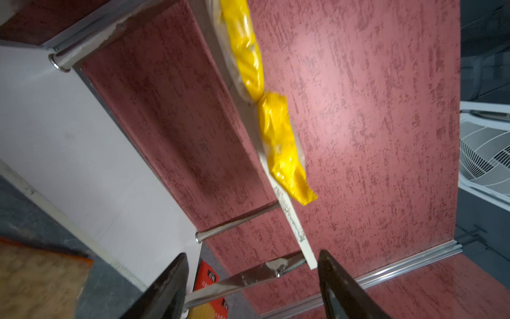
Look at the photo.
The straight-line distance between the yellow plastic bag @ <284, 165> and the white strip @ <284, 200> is 0.132 m.
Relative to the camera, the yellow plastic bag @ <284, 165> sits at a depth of 0.139 m.
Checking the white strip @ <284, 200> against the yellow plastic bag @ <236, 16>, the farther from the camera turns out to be the white strip.
